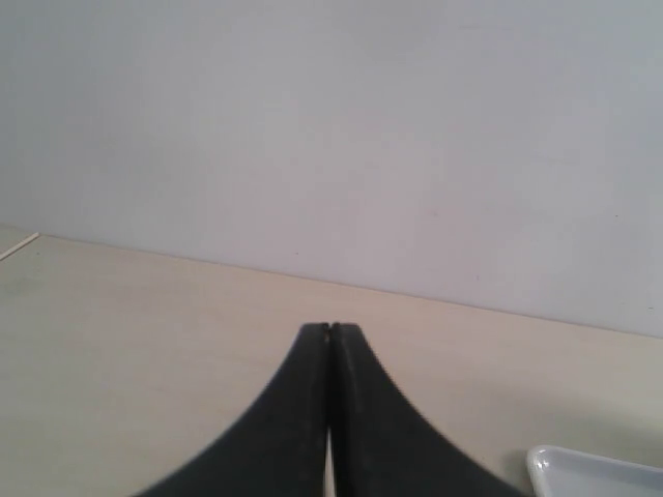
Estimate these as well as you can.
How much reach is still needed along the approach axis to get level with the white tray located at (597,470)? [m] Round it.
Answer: approximately 0.24 m
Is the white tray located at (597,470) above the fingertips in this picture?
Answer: no
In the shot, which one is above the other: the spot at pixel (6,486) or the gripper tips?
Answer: the gripper tips
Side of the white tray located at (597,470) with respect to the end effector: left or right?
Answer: right
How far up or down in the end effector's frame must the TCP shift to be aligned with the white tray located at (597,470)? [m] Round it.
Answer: down: 0.28 m
